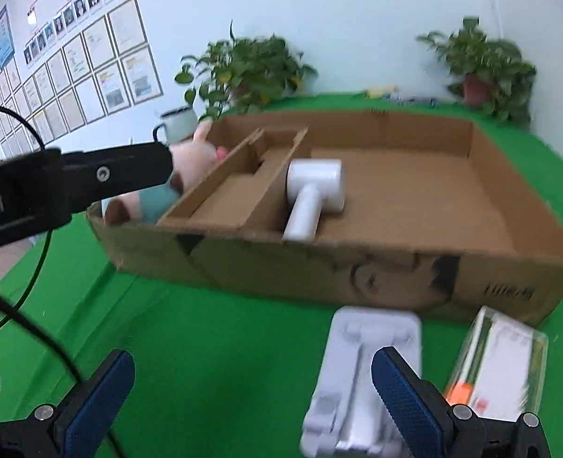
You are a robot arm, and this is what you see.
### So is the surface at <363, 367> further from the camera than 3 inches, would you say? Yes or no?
yes

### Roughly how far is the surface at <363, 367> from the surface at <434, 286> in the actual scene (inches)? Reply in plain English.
The segment joining the surface at <363, 367> and the surface at <434, 286> has a length of 2.5 inches.

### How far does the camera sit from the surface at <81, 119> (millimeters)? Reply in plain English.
The surface at <81, 119> has a depth from the camera of 1593 millimeters.

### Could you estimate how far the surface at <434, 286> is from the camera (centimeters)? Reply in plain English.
The distance from the camera to the surface at <434, 286> is 15.1 centimeters.

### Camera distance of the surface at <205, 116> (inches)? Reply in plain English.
The surface at <205, 116> appears at a camera distance of 39.5 inches.

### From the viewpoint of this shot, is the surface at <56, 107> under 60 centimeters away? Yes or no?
no

